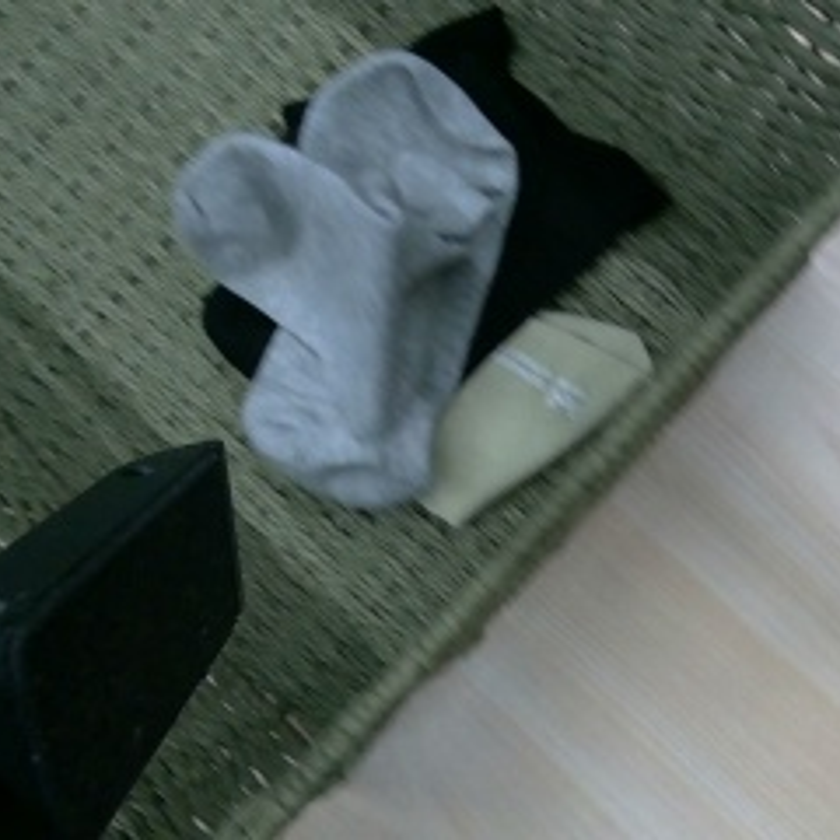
- Would you say the light grey sock seen at (348, 232) is wider than 200 millimetres? Answer yes or no.
- No.
- Estimate how far from the lens the black sock seen at (589, 197) is.
- Roughly 271 millimetres.
